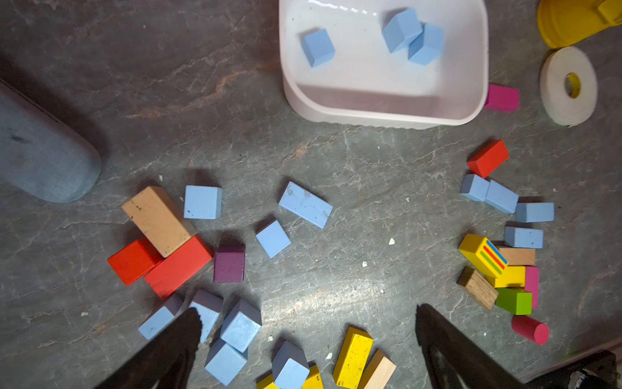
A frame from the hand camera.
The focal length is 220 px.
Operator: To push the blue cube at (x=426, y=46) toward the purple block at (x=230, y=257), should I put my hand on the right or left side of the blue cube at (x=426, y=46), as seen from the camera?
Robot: right
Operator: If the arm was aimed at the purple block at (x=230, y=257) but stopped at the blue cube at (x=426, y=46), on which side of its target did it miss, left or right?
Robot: right
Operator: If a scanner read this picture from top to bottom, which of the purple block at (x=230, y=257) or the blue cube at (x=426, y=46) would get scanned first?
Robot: the blue cube
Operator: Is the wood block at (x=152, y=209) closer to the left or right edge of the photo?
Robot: left
